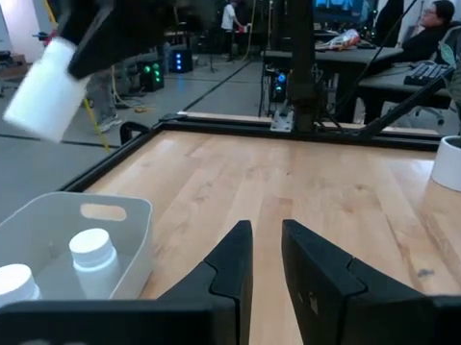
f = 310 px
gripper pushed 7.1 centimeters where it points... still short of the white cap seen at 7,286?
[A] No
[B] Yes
B

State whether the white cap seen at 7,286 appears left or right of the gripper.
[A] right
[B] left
B

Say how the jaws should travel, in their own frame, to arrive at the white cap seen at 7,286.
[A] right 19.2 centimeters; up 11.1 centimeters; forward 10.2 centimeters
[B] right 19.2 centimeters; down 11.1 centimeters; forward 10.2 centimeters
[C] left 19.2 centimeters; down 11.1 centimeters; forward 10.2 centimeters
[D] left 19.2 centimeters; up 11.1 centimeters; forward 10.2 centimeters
C

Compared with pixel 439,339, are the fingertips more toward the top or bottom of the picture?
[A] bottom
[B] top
B

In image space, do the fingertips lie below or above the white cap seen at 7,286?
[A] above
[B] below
A

